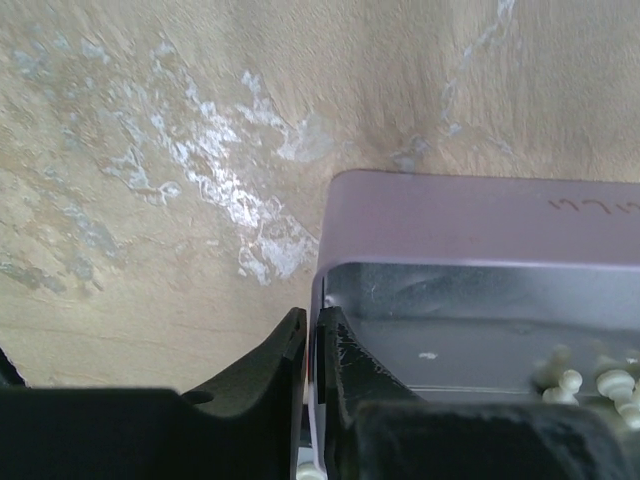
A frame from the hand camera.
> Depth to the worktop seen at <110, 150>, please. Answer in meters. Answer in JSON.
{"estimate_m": 0.152}
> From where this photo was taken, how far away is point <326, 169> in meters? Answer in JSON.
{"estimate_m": 0.150}
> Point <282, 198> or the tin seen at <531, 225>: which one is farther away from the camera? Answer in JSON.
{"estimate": "point <282, 198>"}
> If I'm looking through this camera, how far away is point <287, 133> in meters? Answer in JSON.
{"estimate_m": 0.143}
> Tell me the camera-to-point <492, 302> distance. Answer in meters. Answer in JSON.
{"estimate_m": 0.170}
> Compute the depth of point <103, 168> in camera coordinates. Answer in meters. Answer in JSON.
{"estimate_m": 0.156}
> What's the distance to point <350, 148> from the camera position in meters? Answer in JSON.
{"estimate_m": 0.144}
